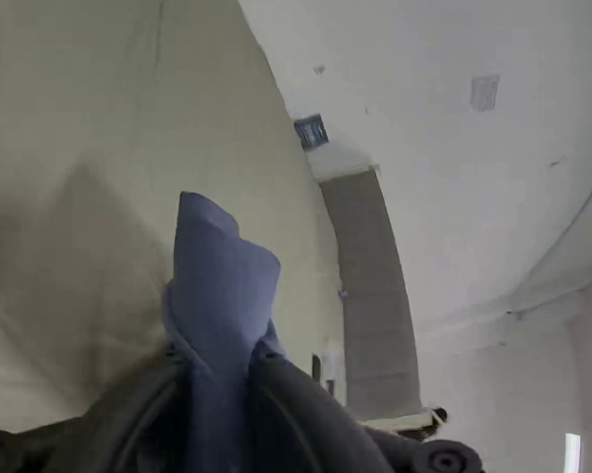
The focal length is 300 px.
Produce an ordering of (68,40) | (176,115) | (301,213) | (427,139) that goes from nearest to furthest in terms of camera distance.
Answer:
(68,40) < (176,115) < (301,213) < (427,139)

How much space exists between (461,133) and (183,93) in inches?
62.75

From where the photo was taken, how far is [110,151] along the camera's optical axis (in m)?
0.183

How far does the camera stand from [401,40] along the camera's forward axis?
3.264 ft

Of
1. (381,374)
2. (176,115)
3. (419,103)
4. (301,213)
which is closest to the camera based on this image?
(176,115)

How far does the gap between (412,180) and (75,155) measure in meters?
1.841

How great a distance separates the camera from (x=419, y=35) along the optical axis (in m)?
0.971

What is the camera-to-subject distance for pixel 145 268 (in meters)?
0.209

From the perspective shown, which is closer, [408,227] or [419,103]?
[419,103]

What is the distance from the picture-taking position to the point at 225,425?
8.4 cm

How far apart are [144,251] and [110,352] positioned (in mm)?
84

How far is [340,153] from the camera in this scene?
4.990 feet

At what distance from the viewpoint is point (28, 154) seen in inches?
4.51

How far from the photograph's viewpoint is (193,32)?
0.358 metres

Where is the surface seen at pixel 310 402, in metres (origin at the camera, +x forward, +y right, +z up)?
(0.075, 0.006, -0.045)

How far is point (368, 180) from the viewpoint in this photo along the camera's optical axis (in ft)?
4.914

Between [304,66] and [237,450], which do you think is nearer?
[237,450]

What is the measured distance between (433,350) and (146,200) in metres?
4.901

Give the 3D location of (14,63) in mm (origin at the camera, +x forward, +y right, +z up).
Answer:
(98, -157, 102)

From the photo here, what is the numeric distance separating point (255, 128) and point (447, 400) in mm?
4762

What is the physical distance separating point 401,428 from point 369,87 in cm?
135.1

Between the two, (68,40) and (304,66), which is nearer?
(68,40)

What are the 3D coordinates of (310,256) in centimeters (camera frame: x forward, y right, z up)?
(86.1, 4.1, -5.8)
